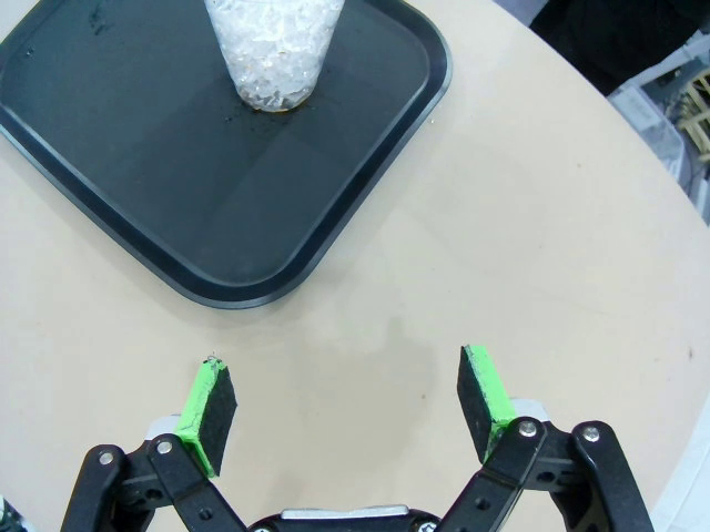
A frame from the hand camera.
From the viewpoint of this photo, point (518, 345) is 11.0 inches away.
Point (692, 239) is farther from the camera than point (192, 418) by 8.9 inches.
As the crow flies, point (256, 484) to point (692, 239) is 18.8 inches.
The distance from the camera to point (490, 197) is 11.1 inches.
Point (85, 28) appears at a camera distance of 9.2 inches.
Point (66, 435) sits 8.6 inches from the camera.
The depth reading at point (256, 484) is 9.5 inches.
